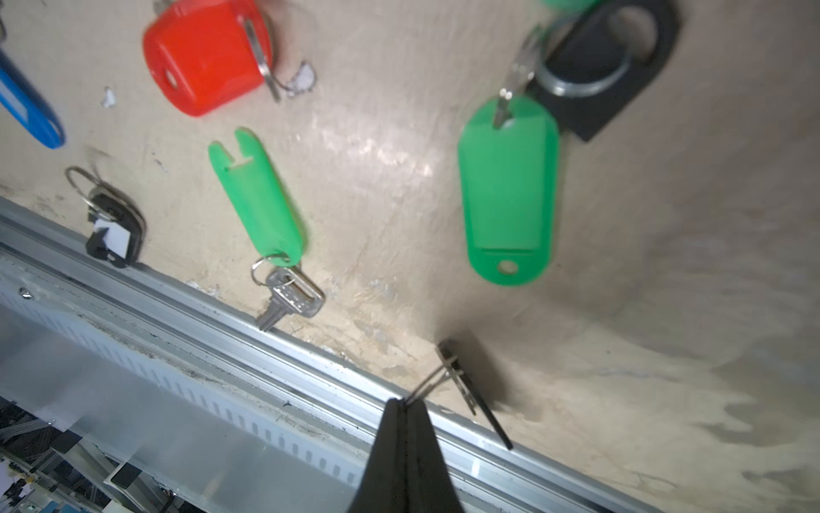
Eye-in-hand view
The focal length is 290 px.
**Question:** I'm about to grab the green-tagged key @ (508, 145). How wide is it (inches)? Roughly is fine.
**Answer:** 1 inch.

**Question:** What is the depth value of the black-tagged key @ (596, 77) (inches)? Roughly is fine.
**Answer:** 2 inches.

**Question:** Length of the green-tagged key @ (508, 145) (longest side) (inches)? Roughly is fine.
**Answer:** 2 inches.

